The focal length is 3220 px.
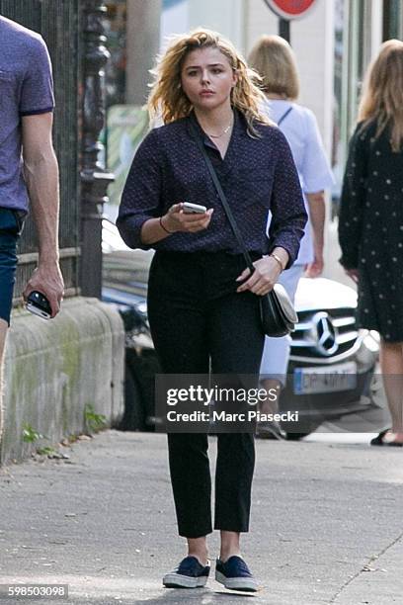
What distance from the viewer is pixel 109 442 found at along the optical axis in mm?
16456

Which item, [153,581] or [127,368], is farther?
[127,368]

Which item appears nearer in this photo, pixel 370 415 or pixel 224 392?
pixel 224 392

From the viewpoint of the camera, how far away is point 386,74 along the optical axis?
54.0 ft

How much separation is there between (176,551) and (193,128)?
5.57 ft

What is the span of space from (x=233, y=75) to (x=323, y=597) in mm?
1721

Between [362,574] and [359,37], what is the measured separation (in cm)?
3243

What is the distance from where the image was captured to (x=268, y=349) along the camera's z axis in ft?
56.3

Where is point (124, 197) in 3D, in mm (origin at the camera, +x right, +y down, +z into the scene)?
(-243, -334, 10220)

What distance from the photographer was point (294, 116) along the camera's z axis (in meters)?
17.3

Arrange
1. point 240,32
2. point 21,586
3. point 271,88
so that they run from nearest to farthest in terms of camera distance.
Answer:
point 21,586, point 271,88, point 240,32

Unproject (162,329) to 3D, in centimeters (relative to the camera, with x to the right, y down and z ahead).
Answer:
(-12, 9, 1013)

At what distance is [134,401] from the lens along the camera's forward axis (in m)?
18.6

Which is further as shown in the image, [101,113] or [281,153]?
[101,113]

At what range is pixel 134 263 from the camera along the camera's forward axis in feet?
64.5

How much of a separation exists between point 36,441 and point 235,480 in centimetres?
486

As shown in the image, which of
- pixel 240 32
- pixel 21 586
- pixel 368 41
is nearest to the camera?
pixel 21 586

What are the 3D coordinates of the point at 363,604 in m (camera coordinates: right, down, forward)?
(0.49, 0.91, 9.66)

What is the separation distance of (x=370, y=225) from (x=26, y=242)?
2.21 meters

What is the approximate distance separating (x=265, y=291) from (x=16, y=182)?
1109 mm

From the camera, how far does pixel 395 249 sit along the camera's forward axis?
16.4 metres

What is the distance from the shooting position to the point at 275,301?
33.0 ft

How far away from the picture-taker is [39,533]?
37.9 ft
